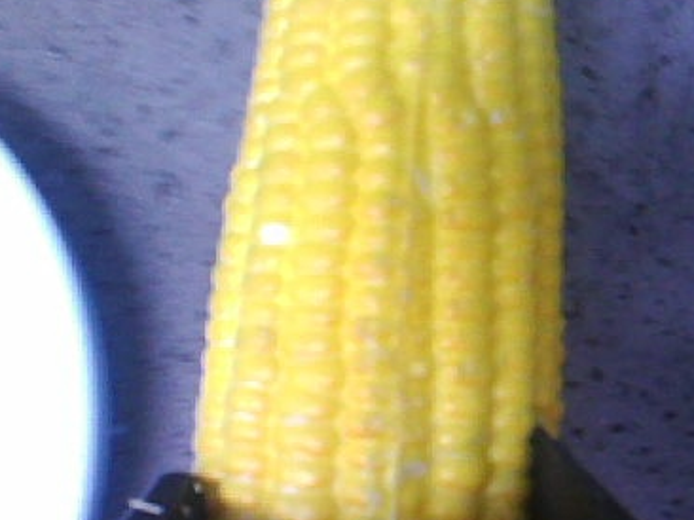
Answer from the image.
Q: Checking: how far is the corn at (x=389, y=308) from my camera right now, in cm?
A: 10.6 centimeters.
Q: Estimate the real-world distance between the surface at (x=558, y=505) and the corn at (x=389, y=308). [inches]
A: 1.1 inches.
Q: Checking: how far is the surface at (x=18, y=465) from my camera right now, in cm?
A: 20.5 centimeters.
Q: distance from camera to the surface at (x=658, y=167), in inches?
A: 7.2 inches.
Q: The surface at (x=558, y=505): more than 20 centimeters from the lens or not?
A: Nope.
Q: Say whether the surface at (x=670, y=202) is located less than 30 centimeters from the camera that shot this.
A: Yep.
